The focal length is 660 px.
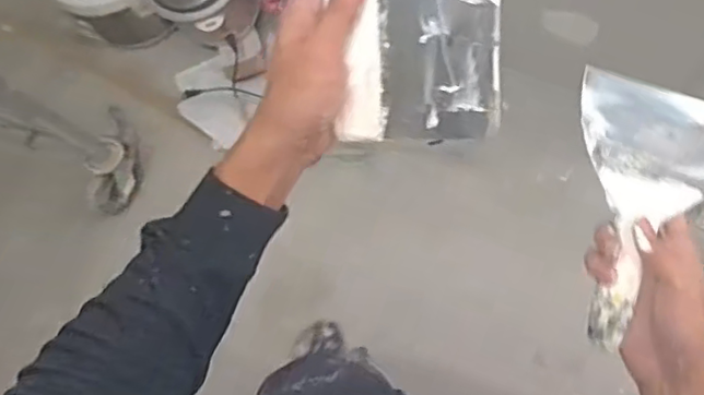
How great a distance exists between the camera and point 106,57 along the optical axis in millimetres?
1943

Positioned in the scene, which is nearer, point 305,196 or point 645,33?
point 645,33

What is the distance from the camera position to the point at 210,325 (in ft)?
1.676

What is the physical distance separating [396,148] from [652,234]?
117.5 centimetres

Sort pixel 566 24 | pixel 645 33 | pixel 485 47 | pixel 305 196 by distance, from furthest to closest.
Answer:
1. pixel 305 196
2. pixel 566 24
3. pixel 645 33
4. pixel 485 47

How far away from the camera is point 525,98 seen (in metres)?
1.563

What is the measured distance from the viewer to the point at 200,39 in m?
1.814

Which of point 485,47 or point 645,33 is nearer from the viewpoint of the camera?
point 485,47

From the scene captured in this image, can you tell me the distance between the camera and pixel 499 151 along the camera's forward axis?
1.620m

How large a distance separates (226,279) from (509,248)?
1.210m

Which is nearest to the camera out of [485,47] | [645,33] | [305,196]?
[485,47]

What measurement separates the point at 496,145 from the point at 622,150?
1149 millimetres

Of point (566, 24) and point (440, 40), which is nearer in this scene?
point (440, 40)

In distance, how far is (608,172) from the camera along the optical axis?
19.32 inches

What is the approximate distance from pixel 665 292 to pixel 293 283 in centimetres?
119.3

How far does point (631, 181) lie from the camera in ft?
1.602

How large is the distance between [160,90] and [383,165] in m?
0.658

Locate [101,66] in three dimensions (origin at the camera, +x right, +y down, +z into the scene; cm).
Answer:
(-62.4, -35.4, 194.9)

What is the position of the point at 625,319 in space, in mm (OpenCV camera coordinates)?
(207, 94, 473)

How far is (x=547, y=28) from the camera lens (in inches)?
57.57

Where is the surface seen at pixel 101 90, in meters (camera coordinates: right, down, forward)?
(-0.617, -0.288, 1.932)

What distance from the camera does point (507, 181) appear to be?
5.337 ft

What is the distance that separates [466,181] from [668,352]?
1.191m
